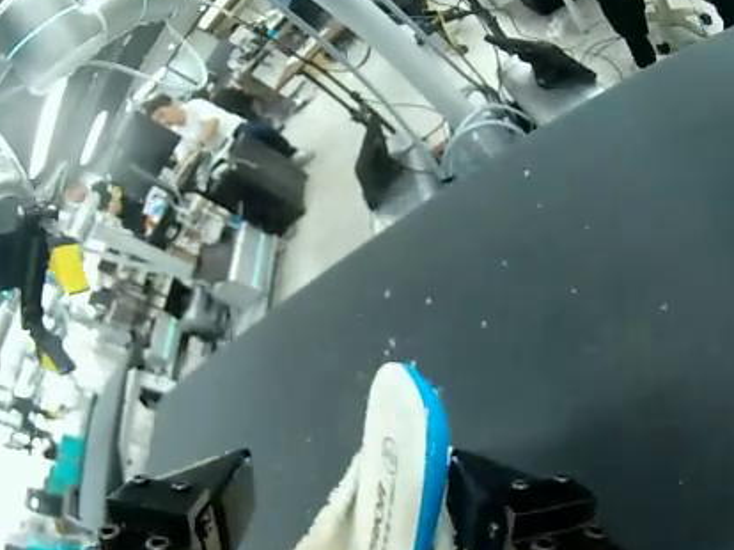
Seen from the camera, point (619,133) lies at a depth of 177 millimetres.
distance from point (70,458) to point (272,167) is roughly 2387 millimetres
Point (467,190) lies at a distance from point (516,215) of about 50 millimetres.
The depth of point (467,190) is 251 millimetres.
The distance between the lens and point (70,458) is 1717 millimetres.
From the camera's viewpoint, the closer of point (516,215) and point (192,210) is point (516,215).
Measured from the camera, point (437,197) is 270 millimetres away.
